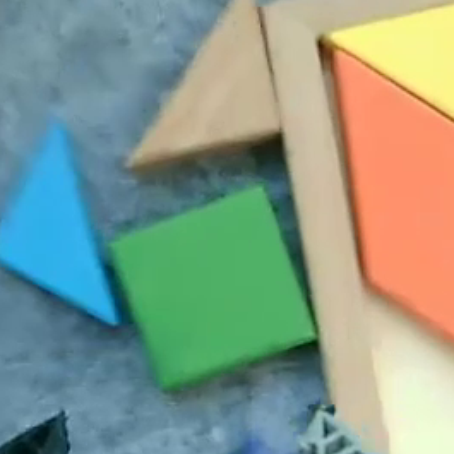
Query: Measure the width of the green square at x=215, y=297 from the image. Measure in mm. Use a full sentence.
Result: The physical width of the green square at x=215, y=297 comes out to 35 millimeters.
